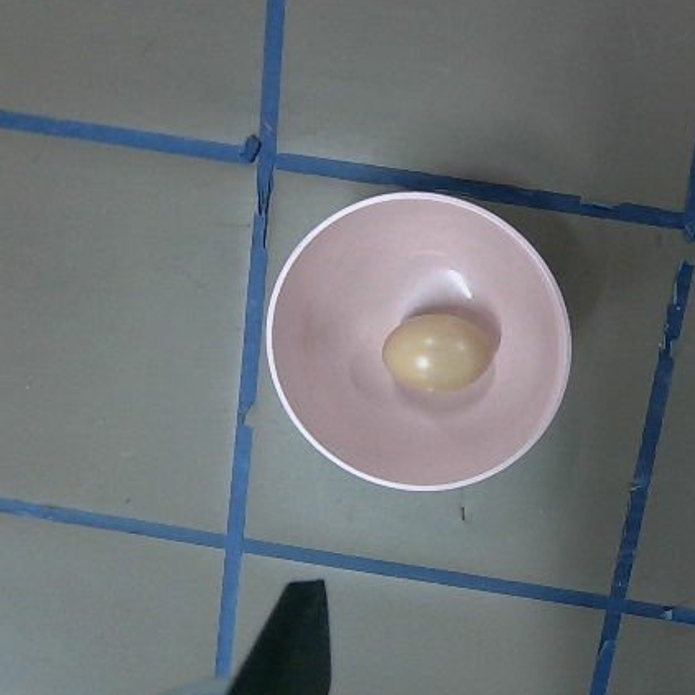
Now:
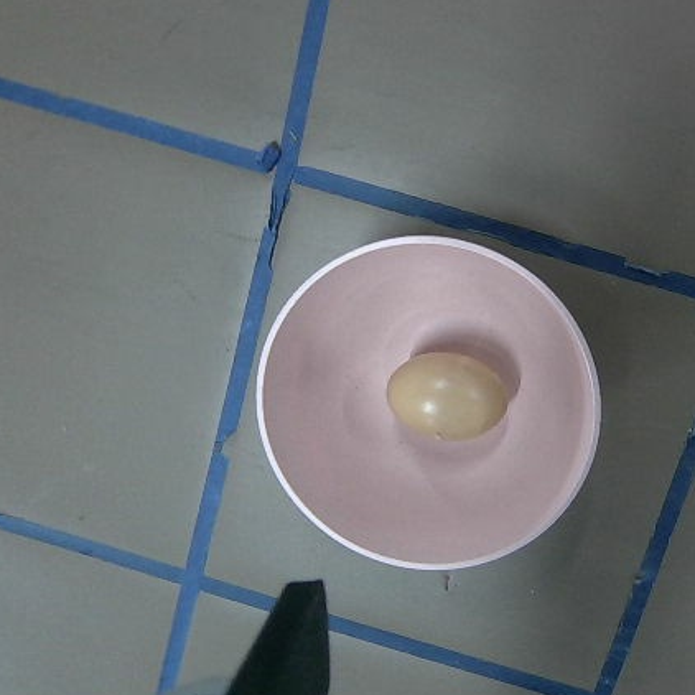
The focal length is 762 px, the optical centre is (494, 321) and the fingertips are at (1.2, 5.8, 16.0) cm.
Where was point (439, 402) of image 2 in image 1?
[431, 357]
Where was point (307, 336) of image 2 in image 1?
[305, 304]
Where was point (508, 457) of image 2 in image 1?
[497, 394]
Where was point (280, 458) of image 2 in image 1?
[298, 412]
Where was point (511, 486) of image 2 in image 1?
[504, 416]
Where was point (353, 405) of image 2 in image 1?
[357, 366]
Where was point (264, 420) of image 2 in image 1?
[280, 385]
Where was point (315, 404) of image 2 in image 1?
[323, 367]
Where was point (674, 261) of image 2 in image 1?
[623, 193]
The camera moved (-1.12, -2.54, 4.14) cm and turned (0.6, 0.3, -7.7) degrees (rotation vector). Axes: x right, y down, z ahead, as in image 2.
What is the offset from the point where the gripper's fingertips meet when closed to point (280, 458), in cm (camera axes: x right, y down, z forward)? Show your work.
Match in image 1: (298, 412)
Lens distortion: small
Corrected for the turn = (298, 412) rotated by (-0.6, -0.3, 7.7) degrees = (283, 393)
Shift in y = 393 − 458 = -65 px
Pixels from centre = 393 − 321 = 72 px
Depth = (focal length × move down − pixels from centre × move ahead) / shift = (762 × (-2.54) − 72 × 4.14) / (-65) = (-1935.48 − 298.08) / (-65) = -2233.56 / (-65) = 34.4 cm
Right of the camera = (x − centre x) × depth / focal length = (280 − 494) × 34.4 / 762 = -9.7 cm
Down from the camera = (y − centre y) × depth / focal length = (458 − 321) × 34.4 / 762 = 6.2 cm
From the fingertips = (right, down, depth) − fingertips = (-9.7, 6.2, 34.4) − (1.2, 5.8, 16.0) = (-10.9, 0.4, 18.4) cm
Between the fingers? no
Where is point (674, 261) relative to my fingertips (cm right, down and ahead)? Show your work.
Match in image 1: (623, 193)
Lens distortion: small
Corrected for the turn = (623, 193) rotated by (-0.6, -0.3, 7.7) degrees = (634, 219)
Shift in y = 219 − 261 = -42 px
Pixels from centre = 219 − 321 = -102 px
Depth = (focal length × move down − pixels from centre × move ahead) / shift = (762 × (-2.54) − (-102) × 4.14) / (-42) = (-1935.48 − (-422.28)) / (-42) = -1513.2 / (-42) = 36.0 cm
Right of the camera = (x − centre x) × depth / focal length = (674 − 494) × 36.0 / 762 = 8.5 cm
Down from the camera = (y − centre y) × depth / focal length = (261 − 321) × 36.0 / 762 = -2.8 cm
From the fingertips = (right, down, depth) − fingertips = (8.5, -2.8, 36.0) − (1.2, 5.8, 16.0) = (7.3, -8.6, 20.0) cm
Between the fingers? no
